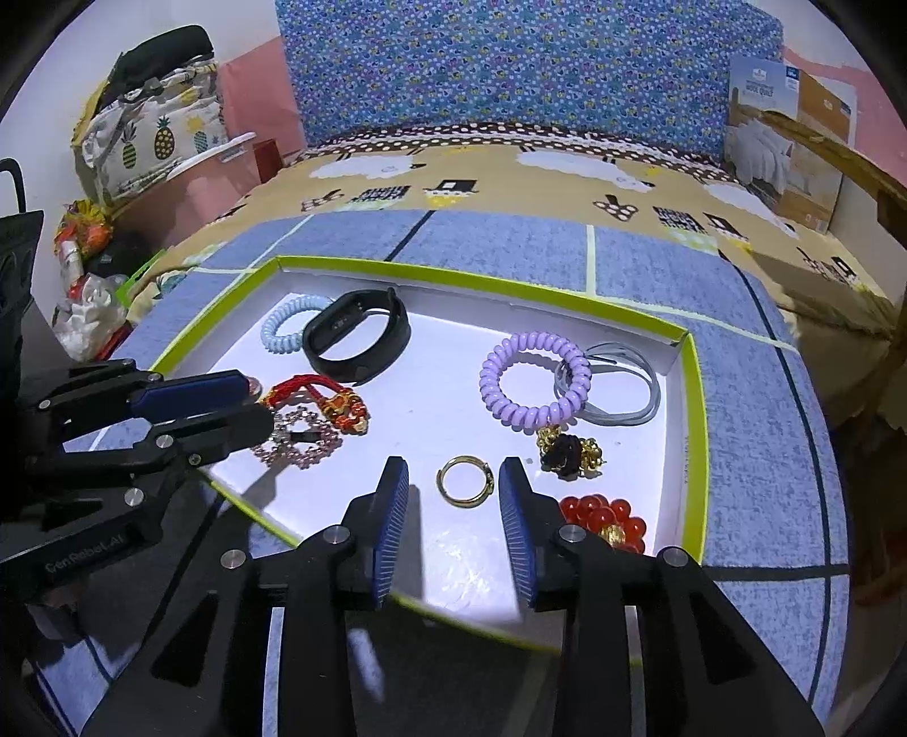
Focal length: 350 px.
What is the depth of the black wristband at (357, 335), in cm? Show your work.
True size ≈ 6.1 cm
Endpoints: (312, 366), (404, 305)
Apparent size = √((404 − 312)² + (366 − 305)²) = 110 px
Depth = focal length × true size ÷ apparent size = 350 × 6.1 ÷ 110 = 19.4 cm
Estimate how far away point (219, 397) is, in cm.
13.8
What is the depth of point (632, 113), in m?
0.829
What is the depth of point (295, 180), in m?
0.765
